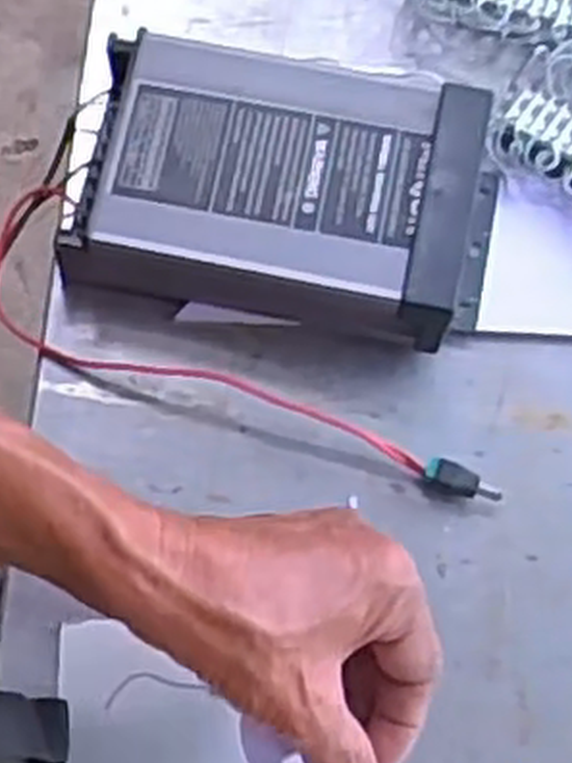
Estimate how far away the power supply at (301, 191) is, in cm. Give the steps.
Edges: (93, 149), (470, 224)
True size: about 17.6 cm
Apparent size = sqrt((470 - 93)^2 + (224 - 149)^2) = 384 px
Focal length: about 1170 px
Distance from the camera = focal length * true size / apparent size = 1170 * 17.6 / 384 = 53.6 cm
